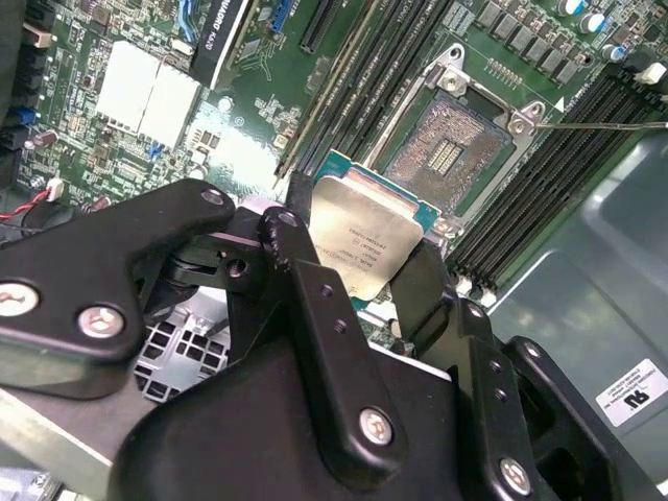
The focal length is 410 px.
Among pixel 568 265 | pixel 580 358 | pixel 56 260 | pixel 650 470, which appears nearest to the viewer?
pixel 56 260

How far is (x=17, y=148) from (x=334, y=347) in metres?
0.258

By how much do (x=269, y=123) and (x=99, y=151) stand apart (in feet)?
0.334

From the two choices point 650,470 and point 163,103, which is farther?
point 163,103

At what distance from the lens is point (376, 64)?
215mm

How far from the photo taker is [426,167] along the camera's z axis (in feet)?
0.796

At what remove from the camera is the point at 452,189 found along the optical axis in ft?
0.816

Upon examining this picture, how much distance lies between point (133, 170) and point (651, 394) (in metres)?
0.287

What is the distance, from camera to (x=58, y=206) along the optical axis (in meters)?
0.260

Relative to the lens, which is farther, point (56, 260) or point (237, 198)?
point (237, 198)

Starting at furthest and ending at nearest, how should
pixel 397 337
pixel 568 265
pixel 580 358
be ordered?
1. pixel 397 337
2. pixel 568 265
3. pixel 580 358

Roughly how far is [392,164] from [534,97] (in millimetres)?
84

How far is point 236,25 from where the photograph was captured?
0.146m

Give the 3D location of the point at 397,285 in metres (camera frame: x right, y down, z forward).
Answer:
(0.024, 0.014, 0.152)

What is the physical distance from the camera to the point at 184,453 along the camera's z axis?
5.2cm

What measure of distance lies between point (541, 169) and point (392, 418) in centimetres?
22.5

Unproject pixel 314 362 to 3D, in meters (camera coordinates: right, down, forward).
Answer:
(-0.003, 0.019, 0.069)

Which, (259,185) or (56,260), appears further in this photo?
(259,185)

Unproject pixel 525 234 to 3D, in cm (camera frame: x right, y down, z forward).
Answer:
(12.4, -0.9, 26.3)

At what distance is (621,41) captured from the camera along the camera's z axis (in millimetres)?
208

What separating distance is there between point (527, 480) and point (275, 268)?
2.46 inches

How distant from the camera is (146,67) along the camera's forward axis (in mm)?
211

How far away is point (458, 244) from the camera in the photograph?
10.60 inches
